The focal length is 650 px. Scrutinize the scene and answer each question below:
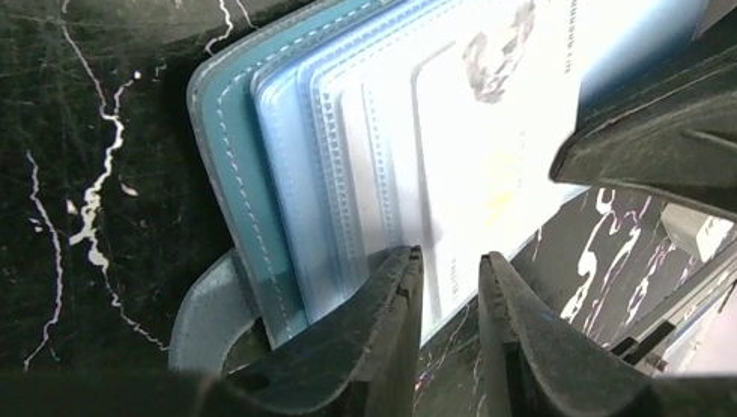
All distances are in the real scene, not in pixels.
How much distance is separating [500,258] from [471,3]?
0.168 feet

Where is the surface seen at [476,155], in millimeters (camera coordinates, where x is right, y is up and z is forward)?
(25, 12, 148)

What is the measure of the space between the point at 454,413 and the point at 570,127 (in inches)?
5.55

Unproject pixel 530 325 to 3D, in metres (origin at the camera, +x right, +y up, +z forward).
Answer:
(0.024, -0.017, 0.094)

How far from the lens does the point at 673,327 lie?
506mm

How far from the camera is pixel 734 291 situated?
0.667 meters

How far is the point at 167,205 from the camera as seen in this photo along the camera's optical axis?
4.51 inches

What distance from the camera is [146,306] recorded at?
124 mm

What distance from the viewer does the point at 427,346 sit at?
21.5cm

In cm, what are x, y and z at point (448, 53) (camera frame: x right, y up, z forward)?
(1.6, 2.9, 12.2)

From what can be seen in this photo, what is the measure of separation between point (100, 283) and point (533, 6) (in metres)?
0.097

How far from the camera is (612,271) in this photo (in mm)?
321

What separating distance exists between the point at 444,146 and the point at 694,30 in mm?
104

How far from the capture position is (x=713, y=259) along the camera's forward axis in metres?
0.576

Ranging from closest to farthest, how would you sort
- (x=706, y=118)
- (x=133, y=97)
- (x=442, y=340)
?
(x=133, y=97)
(x=706, y=118)
(x=442, y=340)

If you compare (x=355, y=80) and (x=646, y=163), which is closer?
(x=355, y=80)

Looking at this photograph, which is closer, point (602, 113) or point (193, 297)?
point (193, 297)

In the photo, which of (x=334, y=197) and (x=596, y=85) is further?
(x=596, y=85)

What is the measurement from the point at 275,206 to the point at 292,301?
0.084 ft

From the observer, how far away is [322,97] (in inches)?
4.20

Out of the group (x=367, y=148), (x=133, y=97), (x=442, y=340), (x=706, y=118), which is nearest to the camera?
(x=133, y=97)

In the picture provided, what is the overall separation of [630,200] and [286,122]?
0.727 feet

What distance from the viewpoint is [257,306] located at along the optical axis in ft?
0.454
